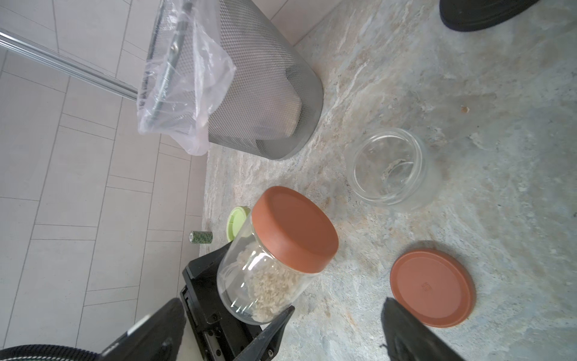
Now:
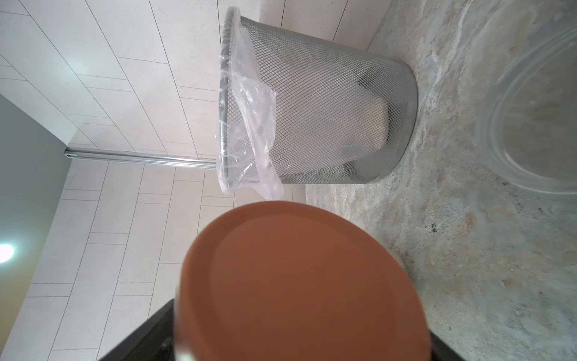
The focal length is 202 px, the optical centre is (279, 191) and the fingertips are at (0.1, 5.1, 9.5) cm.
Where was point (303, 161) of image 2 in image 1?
[226, 126]
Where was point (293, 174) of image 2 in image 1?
[216, 135]
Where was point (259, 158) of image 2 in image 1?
[200, 117]
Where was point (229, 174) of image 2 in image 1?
[158, 118]
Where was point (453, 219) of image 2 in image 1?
[320, 199]
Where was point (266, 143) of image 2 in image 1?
[210, 105]
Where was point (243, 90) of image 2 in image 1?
[207, 50]
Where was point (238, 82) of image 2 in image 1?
[203, 40]
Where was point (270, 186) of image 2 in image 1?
[200, 143]
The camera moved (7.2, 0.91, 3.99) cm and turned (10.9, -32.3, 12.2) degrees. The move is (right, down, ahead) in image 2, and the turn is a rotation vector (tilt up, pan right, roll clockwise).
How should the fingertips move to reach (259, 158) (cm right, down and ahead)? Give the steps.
Same point in image 1: (200, 117)
Lens distortion: small
With the camera's turn undone = (200, 117) rotated by (-10.9, 32.3, -12.2) degrees = (310, 167)
Parallax in x = 310 - 259 = 51 px
Pixels from centre = 310 - 279 = 31 px
Depth = (focal length × move right - pixels from centre × move ahead) / parallax = (202 × 7.2 - 31 × 3.99) / 51 = (1454.4 - 123.69) / 51 = 1330.71 / 51 = 26.1 cm
Right of the camera ≈ -2.6 cm
Down from the camera ≈ -3.9 cm
From the fingertips = (right, down, depth) - fingertips = (-2.6, -3.9, 26.1) - (0.1, 5.1, 9.5) = (-2.7, -9.0, 16.6) cm
Between the fingers? no
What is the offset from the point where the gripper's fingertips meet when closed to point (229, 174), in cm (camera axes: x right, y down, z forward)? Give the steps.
Same point in image 1: (158, 118)
Lens distortion: small
With the camera's turn undone = (158, 118) rotated by (-10.9, 32.3, -12.2) degrees = (279, 178)
Parallax in x = 279 - 229 = 50 px
Pixels from centre = 279 - 279 = 0 px
Depth = (focal length × move right - pixels from centre × move ahead) / parallax = (202 × 7.2 - 0 × 3.99) / 50 = (1454.4 - 0) / 50 = 1454.4 / 50 = 29.1 cm
Right of the camera = (x - centre x) × depth / focal length = (229 - 279) × 29.1 / 202 = -7.2 cm
Down from the camera = (y - centre y) × depth / focal length = (174 - 191) × 29.1 / 202 = -2.4 cm
From the fingertips = (right, down, depth) - fingertips = (-7.2, -2.4, 29.1) - (0.1, 5.1, 9.5) = (-7.3, -7.5, 19.6) cm
Between the fingers? no
